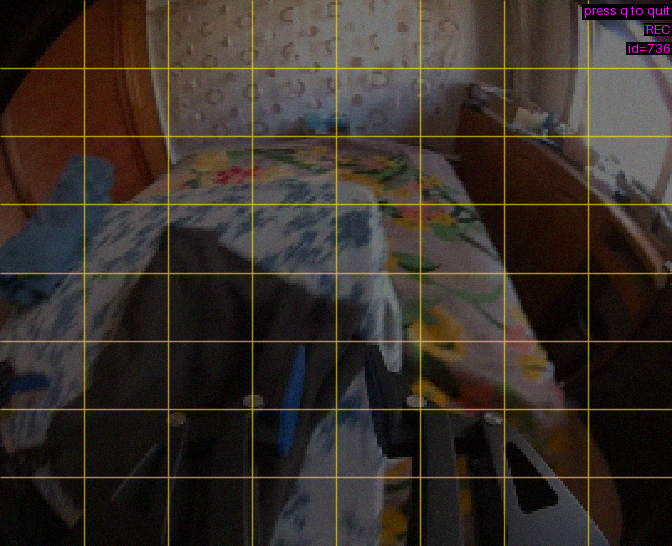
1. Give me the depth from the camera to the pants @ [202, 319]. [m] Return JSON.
{"estimate_m": 0.161}
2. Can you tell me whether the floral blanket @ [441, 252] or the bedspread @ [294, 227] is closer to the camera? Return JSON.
{"estimate": "bedspread"}
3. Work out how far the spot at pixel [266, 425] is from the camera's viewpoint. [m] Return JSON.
{"estimate_m": 0.068}
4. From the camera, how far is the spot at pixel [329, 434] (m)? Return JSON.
{"estimate_m": 0.135}
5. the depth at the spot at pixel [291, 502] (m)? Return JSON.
{"estimate_m": 0.107}
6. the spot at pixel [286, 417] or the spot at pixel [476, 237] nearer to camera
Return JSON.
{"estimate": "spot at pixel [286, 417]"}
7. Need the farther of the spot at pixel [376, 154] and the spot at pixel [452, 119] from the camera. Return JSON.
{"estimate": "spot at pixel [452, 119]"}
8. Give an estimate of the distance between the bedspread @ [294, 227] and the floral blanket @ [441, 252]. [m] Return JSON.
{"estimate_m": 0.497}
